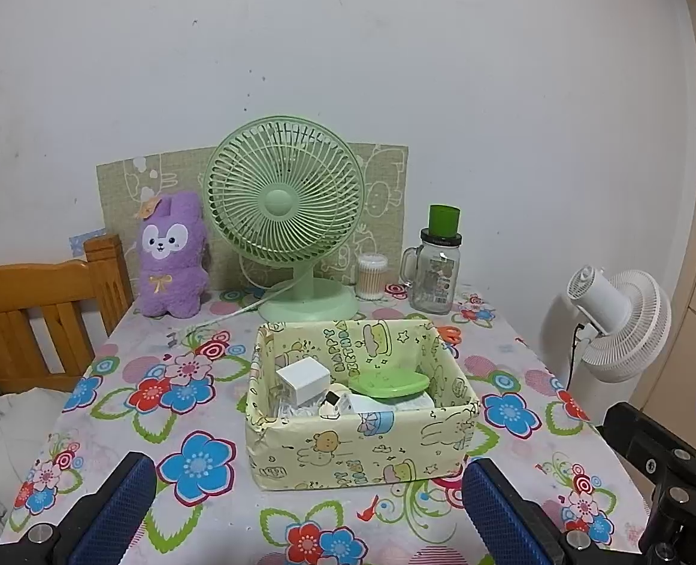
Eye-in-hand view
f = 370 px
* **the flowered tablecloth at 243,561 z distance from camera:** 22.5 cm
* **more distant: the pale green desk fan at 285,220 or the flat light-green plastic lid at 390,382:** The pale green desk fan
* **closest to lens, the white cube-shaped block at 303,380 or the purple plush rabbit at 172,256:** The white cube-shaped block
